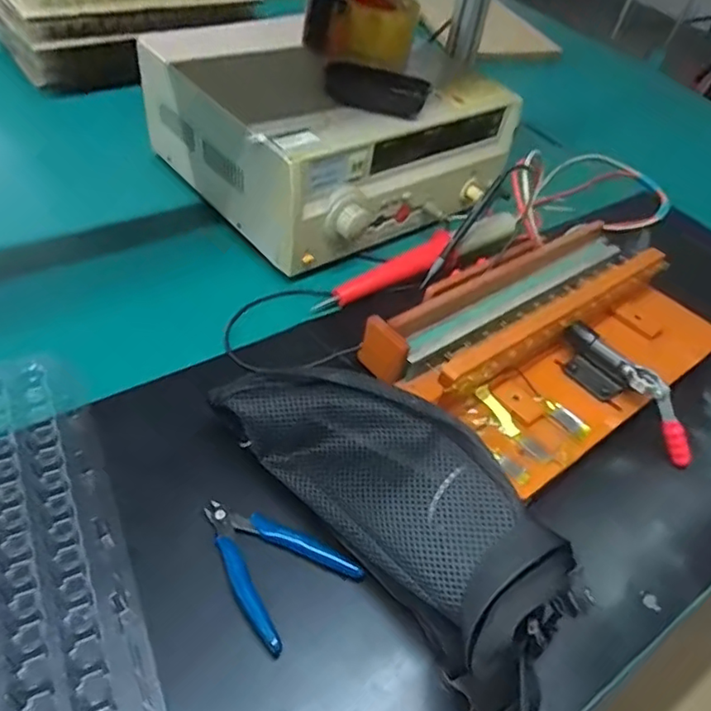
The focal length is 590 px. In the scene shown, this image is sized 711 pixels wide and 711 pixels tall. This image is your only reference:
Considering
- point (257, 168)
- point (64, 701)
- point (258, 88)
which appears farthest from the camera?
point (258, 88)

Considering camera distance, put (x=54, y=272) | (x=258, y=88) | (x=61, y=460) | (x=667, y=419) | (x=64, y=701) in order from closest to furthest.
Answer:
1. (x=64, y=701)
2. (x=61, y=460)
3. (x=667, y=419)
4. (x=54, y=272)
5. (x=258, y=88)

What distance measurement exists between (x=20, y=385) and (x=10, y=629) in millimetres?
212

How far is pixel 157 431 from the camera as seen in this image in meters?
0.479

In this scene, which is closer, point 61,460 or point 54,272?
point 61,460

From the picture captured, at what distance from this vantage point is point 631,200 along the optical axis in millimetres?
850

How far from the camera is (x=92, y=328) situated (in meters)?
0.744

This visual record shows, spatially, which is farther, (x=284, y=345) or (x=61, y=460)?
(x=284, y=345)

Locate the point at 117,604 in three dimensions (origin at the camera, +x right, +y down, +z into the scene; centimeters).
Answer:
(-15.8, 16.6, 38.0)

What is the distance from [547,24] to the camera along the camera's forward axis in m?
1.243

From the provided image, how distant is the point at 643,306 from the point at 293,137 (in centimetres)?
39.5

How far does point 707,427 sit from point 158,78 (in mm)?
665

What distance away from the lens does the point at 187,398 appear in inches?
19.67

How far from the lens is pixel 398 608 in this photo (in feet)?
1.310

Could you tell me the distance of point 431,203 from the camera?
2.318 ft

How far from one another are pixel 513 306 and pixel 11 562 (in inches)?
18.35

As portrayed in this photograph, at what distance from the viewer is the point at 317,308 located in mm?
607

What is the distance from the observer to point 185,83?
677 mm

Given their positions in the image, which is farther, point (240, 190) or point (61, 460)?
point (240, 190)

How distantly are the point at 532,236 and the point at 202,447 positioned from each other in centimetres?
39.1

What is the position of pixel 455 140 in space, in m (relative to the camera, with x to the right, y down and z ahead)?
(0.115, -0.248, 0.709)

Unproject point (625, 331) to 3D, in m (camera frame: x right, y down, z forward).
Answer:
(0.270, -0.023, 0.599)

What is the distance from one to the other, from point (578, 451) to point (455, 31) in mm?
541
